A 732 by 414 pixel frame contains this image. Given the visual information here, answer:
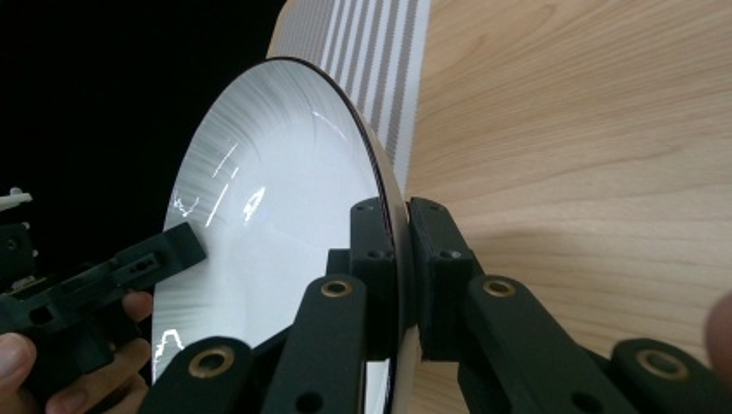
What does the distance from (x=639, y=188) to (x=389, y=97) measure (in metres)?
0.184

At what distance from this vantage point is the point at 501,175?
0.632ft

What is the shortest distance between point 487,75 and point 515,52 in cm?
1.8

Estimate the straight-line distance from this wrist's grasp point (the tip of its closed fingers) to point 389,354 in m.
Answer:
0.041

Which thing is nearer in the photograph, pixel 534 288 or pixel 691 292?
pixel 691 292

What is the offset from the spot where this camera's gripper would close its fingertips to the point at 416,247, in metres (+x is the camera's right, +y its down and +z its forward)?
(0.003, 0.003, -0.024)

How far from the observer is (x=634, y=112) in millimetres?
153

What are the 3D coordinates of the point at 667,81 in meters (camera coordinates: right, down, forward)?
(0.120, -0.050, 0.148)

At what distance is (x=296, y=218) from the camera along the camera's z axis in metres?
0.177

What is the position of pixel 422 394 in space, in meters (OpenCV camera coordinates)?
(0.029, 0.096, 0.190)

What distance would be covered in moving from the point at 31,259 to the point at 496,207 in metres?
0.272

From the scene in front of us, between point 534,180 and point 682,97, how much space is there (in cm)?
6.2

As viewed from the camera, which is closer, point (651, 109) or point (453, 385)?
point (651, 109)

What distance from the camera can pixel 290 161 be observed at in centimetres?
18.1

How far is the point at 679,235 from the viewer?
131mm

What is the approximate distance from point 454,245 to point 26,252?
10.43 inches

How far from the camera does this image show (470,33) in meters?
0.240

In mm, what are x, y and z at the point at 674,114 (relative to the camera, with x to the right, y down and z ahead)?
(118, -35, 143)

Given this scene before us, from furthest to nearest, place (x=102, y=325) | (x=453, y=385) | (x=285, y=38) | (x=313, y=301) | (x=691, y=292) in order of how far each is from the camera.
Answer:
(x=285, y=38), (x=102, y=325), (x=453, y=385), (x=691, y=292), (x=313, y=301)

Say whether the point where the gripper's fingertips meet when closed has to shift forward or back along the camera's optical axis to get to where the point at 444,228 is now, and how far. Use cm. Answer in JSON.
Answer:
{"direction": "back", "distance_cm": 2.4}

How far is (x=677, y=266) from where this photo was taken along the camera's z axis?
0.129 meters

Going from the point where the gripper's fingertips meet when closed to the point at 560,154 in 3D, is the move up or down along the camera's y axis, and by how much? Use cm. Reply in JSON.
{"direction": "up", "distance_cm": 3.1}

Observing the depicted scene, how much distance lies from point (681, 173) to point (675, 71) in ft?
0.141

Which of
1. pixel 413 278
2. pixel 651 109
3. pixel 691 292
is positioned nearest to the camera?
pixel 413 278

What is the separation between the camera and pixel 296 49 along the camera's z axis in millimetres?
466

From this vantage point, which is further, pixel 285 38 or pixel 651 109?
pixel 285 38

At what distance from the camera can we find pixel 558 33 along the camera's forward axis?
0.191 meters
